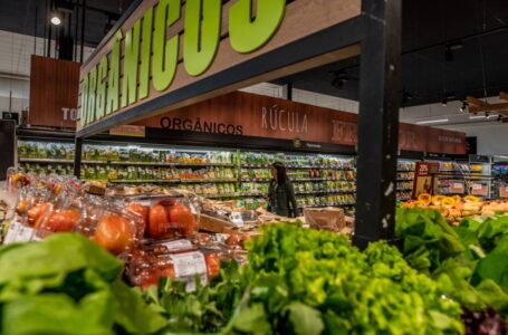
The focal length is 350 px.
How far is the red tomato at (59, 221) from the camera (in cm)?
114.1
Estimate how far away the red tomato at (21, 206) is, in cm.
156.4
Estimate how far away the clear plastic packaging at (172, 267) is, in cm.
107.5
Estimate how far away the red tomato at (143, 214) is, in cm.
134.6
